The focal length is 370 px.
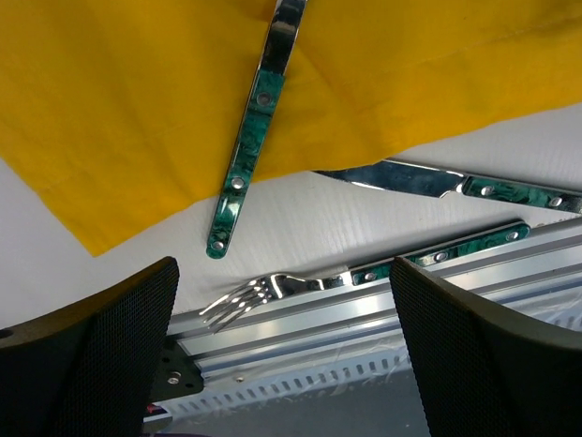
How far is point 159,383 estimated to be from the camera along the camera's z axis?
0.300 metres

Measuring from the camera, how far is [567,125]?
0.189 meters

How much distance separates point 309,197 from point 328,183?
0.013 meters

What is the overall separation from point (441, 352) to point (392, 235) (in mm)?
133

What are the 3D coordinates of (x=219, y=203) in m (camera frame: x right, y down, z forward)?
(-0.038, -0.008, 0.196)

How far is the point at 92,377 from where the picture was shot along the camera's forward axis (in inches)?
3.26

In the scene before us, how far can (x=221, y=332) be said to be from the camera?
0.276 meters

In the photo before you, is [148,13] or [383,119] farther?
[383,119]

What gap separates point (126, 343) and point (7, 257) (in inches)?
6.77

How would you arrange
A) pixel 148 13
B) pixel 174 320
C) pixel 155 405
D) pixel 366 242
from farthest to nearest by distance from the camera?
pixel 155 405, pixel 174 320, pixel 366 242, pixel 148 13

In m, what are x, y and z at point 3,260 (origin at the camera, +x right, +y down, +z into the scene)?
(-0.173, 0.025, 0.219)

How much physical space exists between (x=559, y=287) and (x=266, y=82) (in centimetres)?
26.2

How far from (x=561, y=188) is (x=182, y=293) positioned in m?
0.244

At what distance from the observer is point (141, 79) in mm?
156

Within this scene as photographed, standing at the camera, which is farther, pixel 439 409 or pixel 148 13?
pixel 148 13

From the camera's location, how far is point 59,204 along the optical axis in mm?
174

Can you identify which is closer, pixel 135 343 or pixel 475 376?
pixel 475 376

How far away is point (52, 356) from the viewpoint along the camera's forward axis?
6.9cm

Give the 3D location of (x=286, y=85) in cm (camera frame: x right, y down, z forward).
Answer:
(-0.2, -5.8, 16.0)

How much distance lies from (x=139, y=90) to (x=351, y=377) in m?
0.284

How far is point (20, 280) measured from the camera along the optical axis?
0.231 meters

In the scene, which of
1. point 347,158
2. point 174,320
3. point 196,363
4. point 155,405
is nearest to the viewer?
point 347,158

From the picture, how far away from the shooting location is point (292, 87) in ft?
0.528
